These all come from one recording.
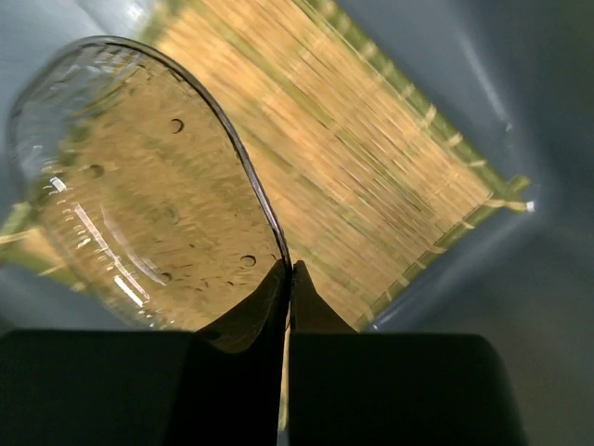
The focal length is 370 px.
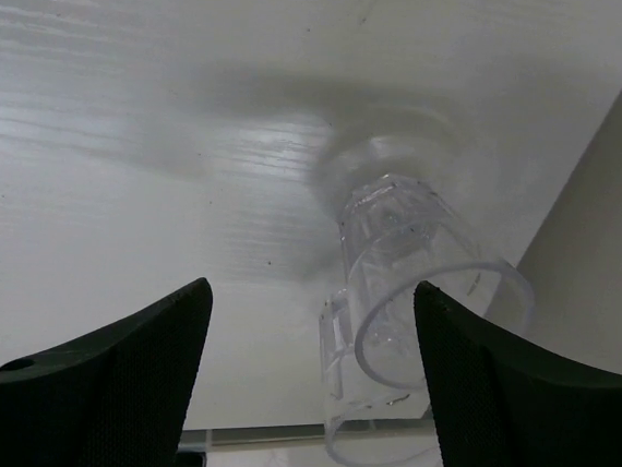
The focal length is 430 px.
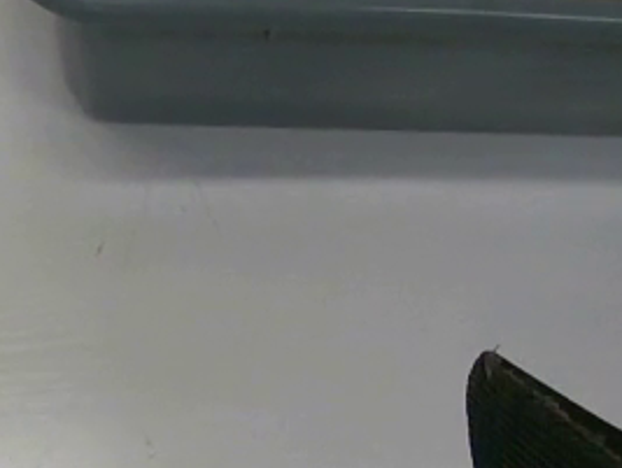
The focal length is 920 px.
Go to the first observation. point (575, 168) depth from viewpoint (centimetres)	20.3
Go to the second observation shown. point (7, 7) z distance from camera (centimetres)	13.4
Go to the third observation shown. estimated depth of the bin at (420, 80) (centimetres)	46.0
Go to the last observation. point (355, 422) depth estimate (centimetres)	45.7
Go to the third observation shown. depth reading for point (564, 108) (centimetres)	51.3
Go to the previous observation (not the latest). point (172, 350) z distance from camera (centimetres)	11.3
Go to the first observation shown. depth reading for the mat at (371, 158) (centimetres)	20.8
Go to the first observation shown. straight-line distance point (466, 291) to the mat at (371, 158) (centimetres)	11.1
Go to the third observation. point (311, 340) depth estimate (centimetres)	46.9
